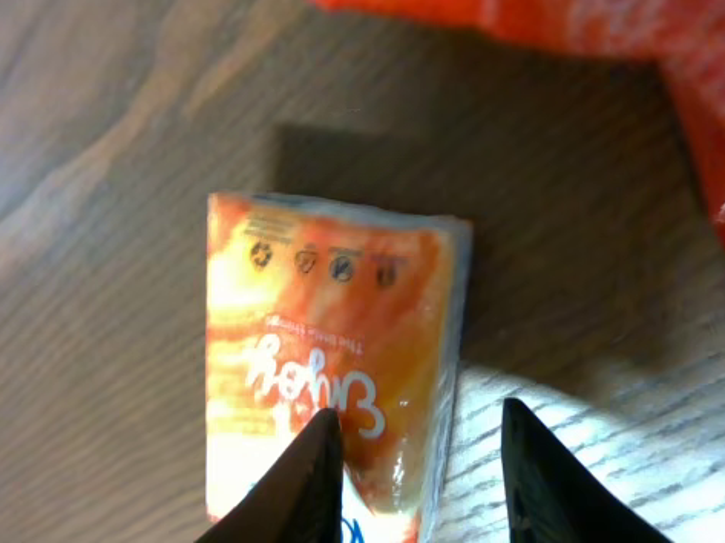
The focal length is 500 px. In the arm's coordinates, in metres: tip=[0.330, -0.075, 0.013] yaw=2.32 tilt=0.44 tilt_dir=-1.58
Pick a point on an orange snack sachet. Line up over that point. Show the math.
Orange snack sachet: at (337, 276)
Spot straight below the gripper: (408, 447)
Gap right in the picture ≈ -0.013 m
Gap up in the picture ≈ 0.034 m
Picture right, in the arm's axes = (cos(yaw), sin(yaw)) = (cos(2.32), sin(2.32)) = (-0.681, 0.732)
Picture up, in the arm's axes = (-sin(yaw), cos(yaw)) = (-0.732, -0.681)
Move = gap right * picture right + gap up * picture up = -0.013 * (-0.681, 0.732) + 0.034 * (-0.732, -0.681) = (-0.016, -0.033) m
New position = tip + move = (0.330, -0.075) + (-0.016, -0.033) = (0.314, -0.108) m
Length of the move = sqrt((-0.016)^2 + (-0.033)^2) = 0.037 m
Lined up already (within 0.02 m)? 0.037 >= 0.02, so no
